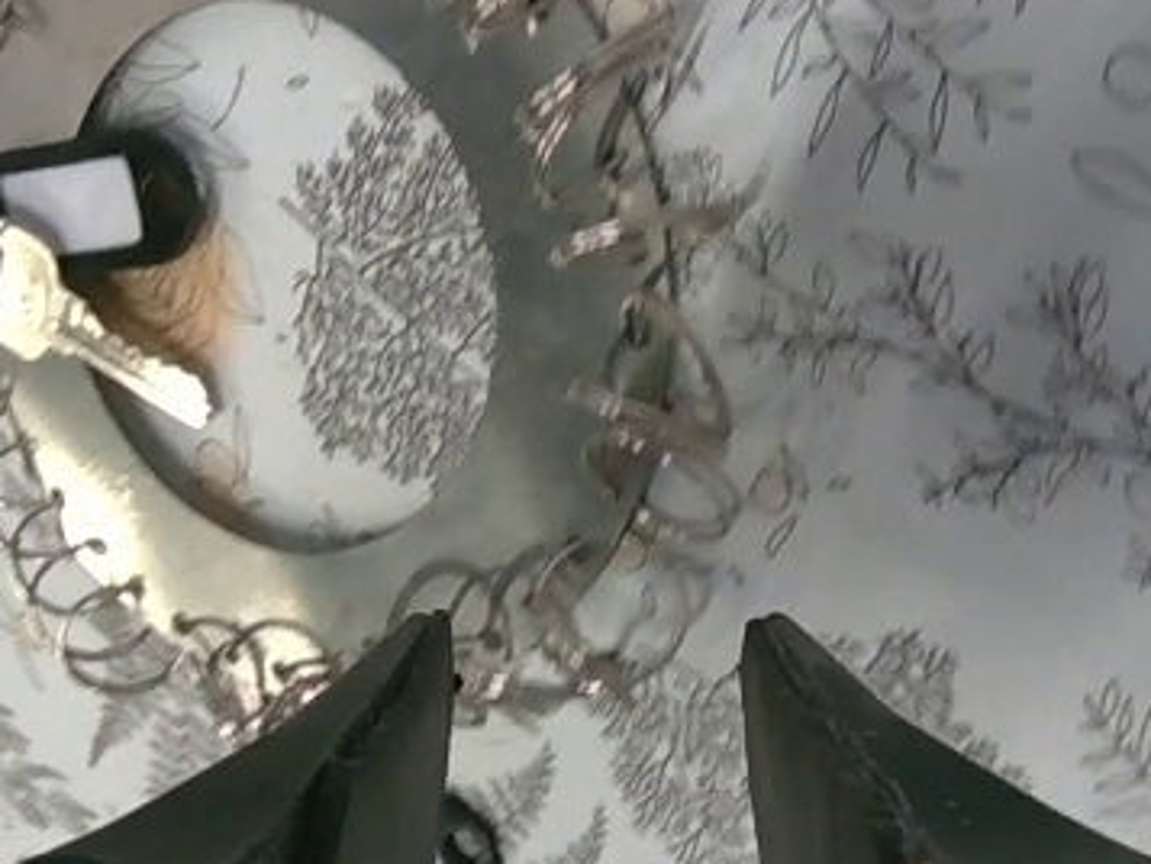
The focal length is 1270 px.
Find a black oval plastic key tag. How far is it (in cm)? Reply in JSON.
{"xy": [117, 201], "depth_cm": 20.4}
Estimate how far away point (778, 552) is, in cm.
17.3
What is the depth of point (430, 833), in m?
0.130
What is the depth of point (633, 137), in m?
0.166
